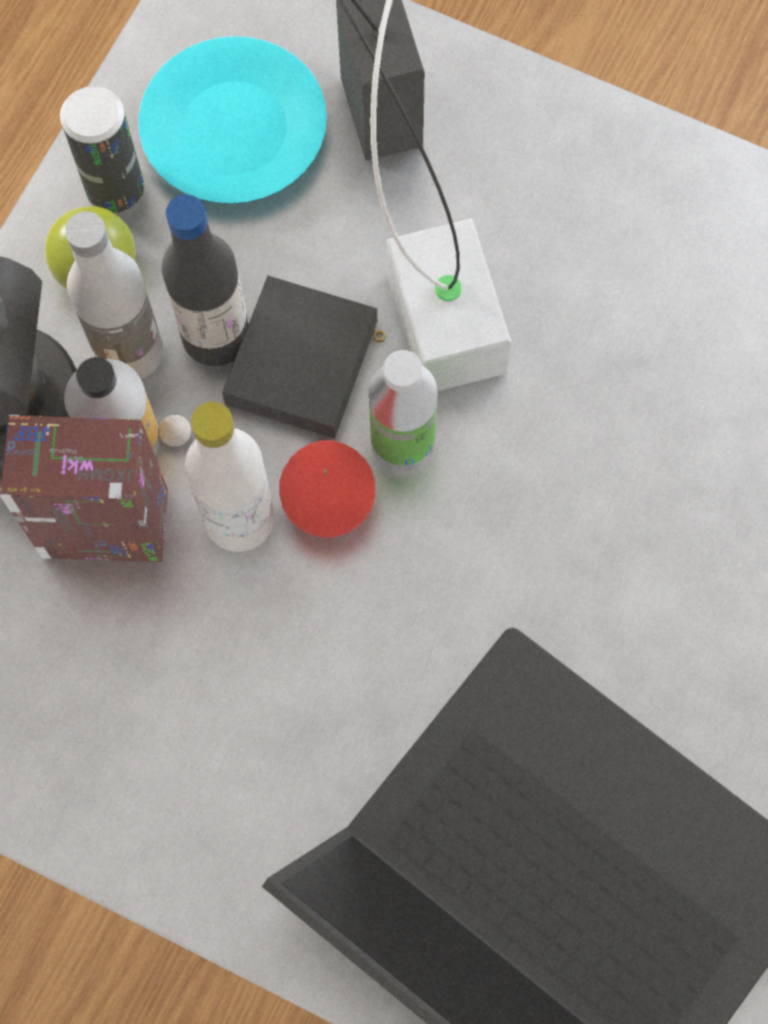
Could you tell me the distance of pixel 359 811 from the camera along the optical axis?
1451 mm

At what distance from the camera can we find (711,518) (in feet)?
5.033

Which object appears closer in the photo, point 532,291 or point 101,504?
point 101,504

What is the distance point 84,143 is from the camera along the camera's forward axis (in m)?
1.506

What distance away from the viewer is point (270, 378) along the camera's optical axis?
60.89 inches

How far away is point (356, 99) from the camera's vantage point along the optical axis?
1585mm

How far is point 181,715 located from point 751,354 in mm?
580

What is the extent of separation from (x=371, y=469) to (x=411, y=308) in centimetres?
14.0

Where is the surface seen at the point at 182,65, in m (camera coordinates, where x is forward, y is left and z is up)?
(1.655, 0.184, 0.407)

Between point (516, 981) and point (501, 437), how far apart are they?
45.8 centimetres

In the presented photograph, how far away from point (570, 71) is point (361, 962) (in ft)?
2.798

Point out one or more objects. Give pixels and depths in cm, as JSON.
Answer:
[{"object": "can", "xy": [102, 148], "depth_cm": 151.5}, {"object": "box", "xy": [85, 488], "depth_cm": 137.1}]

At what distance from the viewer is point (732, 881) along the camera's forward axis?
142.9cm

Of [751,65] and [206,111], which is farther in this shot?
[751,65]

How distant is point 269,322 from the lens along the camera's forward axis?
61.52 inches

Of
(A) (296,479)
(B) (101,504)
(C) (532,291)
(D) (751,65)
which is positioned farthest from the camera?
(D) (751,65)

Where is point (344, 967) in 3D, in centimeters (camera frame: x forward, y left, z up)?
(142.3, 3.1, -35.7)

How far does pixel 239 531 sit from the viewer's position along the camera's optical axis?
4.844ft
